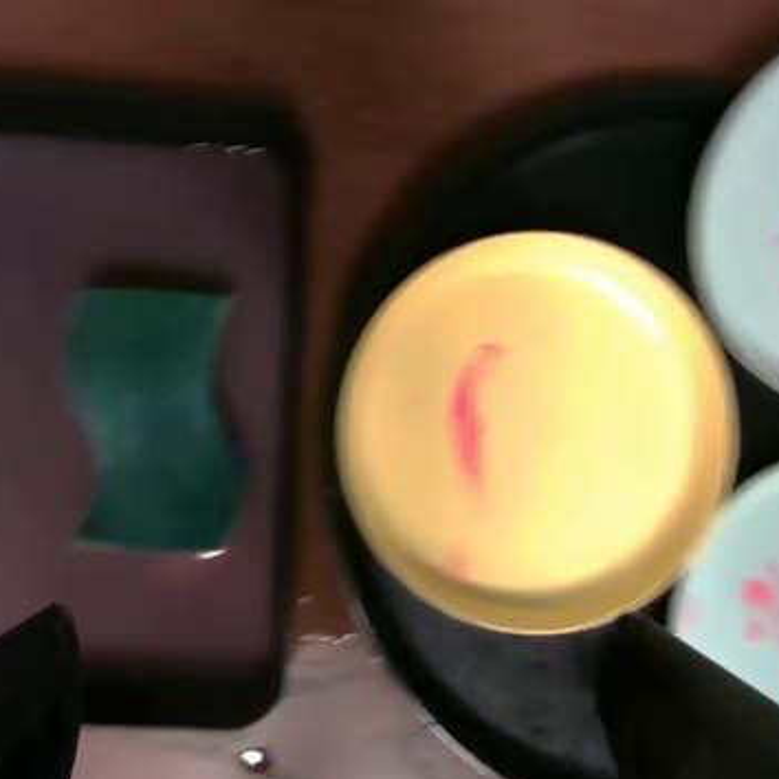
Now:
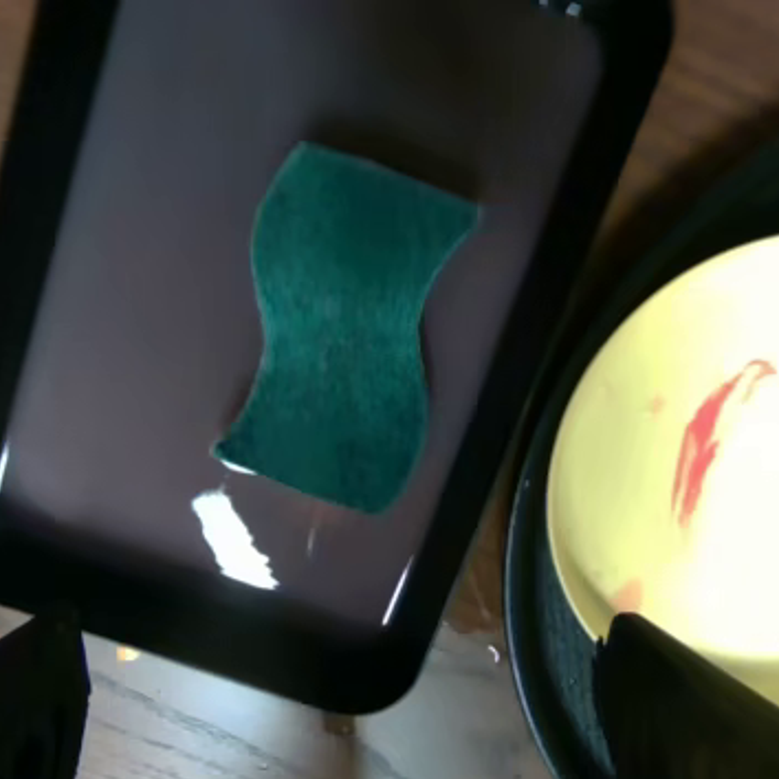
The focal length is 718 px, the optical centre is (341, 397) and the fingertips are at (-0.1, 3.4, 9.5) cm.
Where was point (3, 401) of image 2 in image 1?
out of view
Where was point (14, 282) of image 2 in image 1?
out of view
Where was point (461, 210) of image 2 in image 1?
[217, 303]
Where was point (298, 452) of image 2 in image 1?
[138, 518]
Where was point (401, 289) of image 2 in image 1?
[187, 373]
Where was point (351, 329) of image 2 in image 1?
[156, 414]
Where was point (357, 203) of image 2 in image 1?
[137, 321]
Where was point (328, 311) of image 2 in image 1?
[136, 406]
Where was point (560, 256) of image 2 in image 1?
[300, 313]
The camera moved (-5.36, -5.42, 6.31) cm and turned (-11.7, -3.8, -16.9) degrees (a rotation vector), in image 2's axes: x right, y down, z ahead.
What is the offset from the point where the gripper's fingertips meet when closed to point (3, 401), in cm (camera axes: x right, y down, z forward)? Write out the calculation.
In image 1: out of view, so can't triangulate
Depth ≈ 27.3 cm
Right of the camera ≈ -13.0 cm
Down from the camera ≈ 0.2 cm
Offset = (right, down, depth) - fingertips = (-13.0, 0.2, 27.3) - (-0.1, 3.4, 9.5) = (-12.9, -3.2, 17.8) cm
Between the fingers? no
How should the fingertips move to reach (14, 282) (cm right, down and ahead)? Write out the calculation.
In image 1: out of view, so can't triangulate
Depth ≈ 25.3 cm
Right of the camera = (x - centre x) · depth / focal length = (14 - 341) · 25.3 / 718 = -11.5 cm
Down from the camera = (y - centre y) · depth / focal length = (282 - 397) · 25.3 / 718 = -4.1 cm
Offset = (right, down, depth) - fingertips = (-11.5, -4.1, 25.3) - (-0.1, 3.4, 9.5) = (-11.4, -7.5, 15.8) cm
Between the fingers? no
